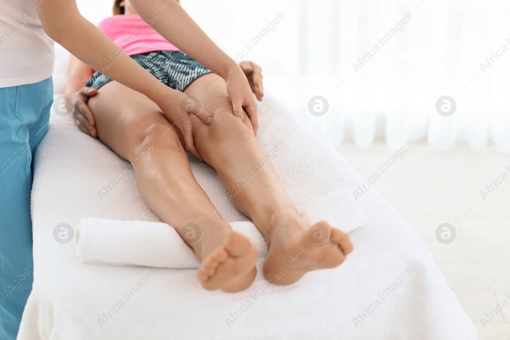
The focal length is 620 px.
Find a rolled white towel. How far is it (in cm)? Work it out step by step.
Pixel: (177, 249)
Edge pixels: (77, 252), (365, 213)
Apparent size = √((365 − 77)² + (252 − 213)²) = 291 px
Real size ≈ 67.5 cm
Depth = focal length × real size ÷ apparent size = 620 × 67.5 ÷ 291 = 143.8 cm
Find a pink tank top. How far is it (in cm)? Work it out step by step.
Pixel: (134, 34)
Edge pixels: (99, 22), (178, 50)
Apparent size = √((178 − 99)² + (50 − 22)²) = 84 px
Real size ≈ 30.4 cm
Depth = focal length × real size ÷ apparent size = 620 × 30.4 ÷ 84 = 224.4 cm
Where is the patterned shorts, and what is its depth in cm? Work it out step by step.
Pixel: (163, 69)
Edge pixels: (92, 74), (209, 70)
Apparent size = √((209 − 92)² + (74 − 70)²) = 117 px
Real size ≈ 38.5 cm
Depth = focal length × real size ÷ apparent size = 620 × 38.5 ÷ 117 = 204.0 cm
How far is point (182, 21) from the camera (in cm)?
189.2
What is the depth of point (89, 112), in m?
1.932
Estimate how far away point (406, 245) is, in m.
1.535
